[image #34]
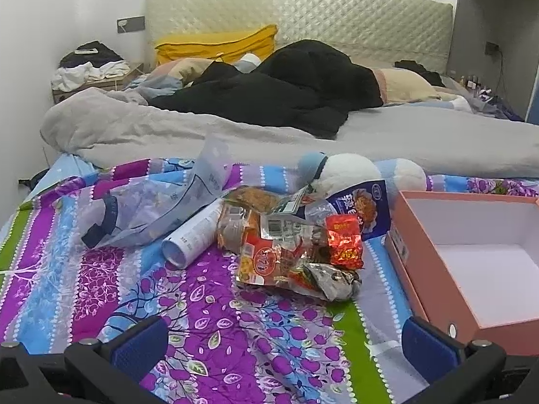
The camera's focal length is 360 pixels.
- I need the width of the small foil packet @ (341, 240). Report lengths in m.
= 0.059
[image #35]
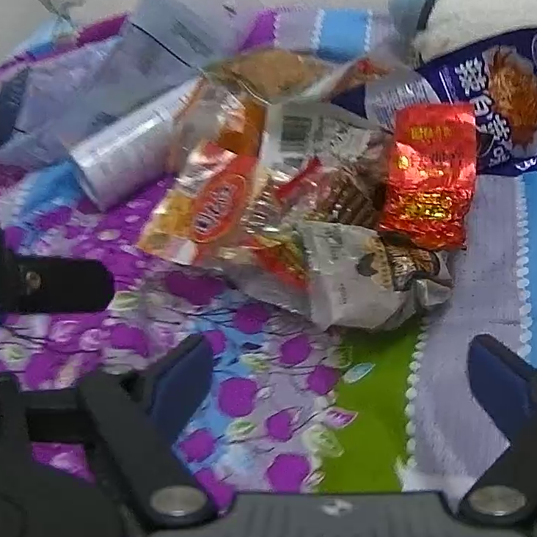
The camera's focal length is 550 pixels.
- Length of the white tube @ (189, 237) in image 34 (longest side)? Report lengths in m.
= 0.119
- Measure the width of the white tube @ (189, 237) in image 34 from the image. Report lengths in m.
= 0.058
